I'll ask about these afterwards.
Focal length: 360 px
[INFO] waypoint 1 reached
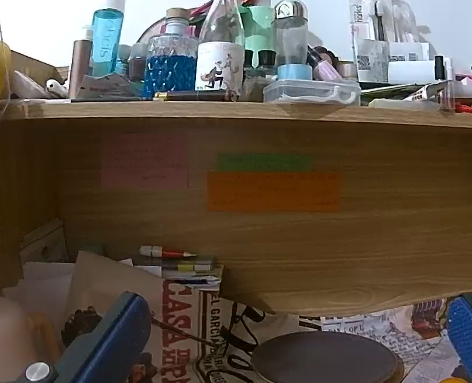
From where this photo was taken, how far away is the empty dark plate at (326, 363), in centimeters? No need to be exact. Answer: About 45 cm.
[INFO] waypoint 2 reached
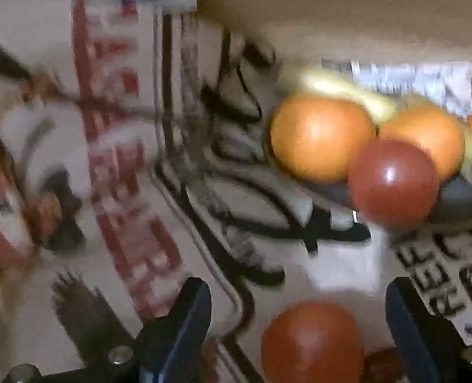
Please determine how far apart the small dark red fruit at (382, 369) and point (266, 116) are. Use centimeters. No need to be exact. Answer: About 22 cm.
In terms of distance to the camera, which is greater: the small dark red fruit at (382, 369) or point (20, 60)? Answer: Point (20, 60).
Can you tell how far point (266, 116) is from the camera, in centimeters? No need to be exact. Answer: About 30 cm.
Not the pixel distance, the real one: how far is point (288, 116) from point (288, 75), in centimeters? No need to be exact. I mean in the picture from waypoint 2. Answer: About 9 cm.
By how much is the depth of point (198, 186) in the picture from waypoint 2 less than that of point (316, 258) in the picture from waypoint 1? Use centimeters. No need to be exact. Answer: 32 cm.
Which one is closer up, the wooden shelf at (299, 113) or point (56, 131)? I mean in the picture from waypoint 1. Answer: The wooden shelf at (299, 113).
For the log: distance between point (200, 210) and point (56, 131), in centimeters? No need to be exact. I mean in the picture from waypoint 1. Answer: About 28 cm.
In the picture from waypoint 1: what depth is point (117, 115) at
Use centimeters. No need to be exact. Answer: About 33 cm.
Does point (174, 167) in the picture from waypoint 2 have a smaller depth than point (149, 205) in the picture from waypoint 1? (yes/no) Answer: Yes.
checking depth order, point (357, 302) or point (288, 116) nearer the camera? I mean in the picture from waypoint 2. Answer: Point (357, 302).
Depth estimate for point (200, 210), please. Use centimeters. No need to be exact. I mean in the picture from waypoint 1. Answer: About 56 cm.
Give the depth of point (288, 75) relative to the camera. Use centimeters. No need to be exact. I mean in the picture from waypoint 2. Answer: About 28 cm.
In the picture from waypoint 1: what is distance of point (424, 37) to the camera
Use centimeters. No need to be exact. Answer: About 52 cm.
